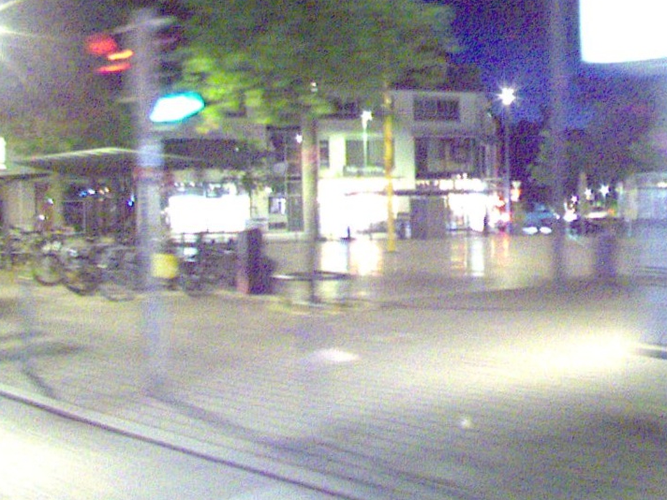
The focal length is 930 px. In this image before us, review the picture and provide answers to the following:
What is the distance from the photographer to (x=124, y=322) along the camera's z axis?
13557 mm

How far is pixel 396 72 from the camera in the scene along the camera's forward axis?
522 inches

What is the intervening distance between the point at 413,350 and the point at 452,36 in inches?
209

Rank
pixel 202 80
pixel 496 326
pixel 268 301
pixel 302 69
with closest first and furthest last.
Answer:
pixel 496 326, pixel 302 69, pixel 268 301, pixel 202 80

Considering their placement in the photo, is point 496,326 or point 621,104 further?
point 621,104

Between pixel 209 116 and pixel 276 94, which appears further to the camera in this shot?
pixel 209 116

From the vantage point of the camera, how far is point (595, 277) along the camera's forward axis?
19.7 meters

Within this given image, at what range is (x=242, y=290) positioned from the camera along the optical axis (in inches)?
661

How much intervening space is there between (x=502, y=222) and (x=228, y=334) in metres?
50.6

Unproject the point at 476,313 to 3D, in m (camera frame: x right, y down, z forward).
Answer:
(2.11, 0.90, 13.55)

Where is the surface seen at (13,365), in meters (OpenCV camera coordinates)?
(-3.28, 1.16, 10.30)

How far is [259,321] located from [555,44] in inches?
309

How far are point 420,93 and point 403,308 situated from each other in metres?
3.30

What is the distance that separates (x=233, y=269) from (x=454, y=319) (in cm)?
611

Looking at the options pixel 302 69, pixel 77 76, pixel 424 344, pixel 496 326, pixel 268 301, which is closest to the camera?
pixel 424 344

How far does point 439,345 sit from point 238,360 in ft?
7.18

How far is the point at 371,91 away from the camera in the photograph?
42.0ft

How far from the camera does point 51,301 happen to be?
17.0 metres

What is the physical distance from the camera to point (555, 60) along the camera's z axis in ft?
55.5

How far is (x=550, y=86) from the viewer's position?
16974mm

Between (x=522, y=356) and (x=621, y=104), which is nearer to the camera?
(x=522, y=356)

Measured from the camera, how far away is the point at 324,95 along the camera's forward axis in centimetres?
1225

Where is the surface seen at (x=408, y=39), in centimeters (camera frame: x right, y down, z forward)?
(119, -316, 1434)
